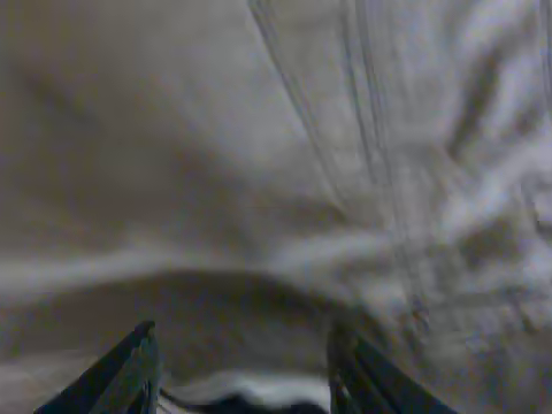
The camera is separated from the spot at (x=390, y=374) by 6.6 centimeters.
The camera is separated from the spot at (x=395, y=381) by 6.6 centimeters.
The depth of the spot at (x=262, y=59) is 15.1 centimeters.
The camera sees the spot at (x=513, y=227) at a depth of 18.5 centimeters.
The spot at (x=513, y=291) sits 18.6 centimeters from the camera.
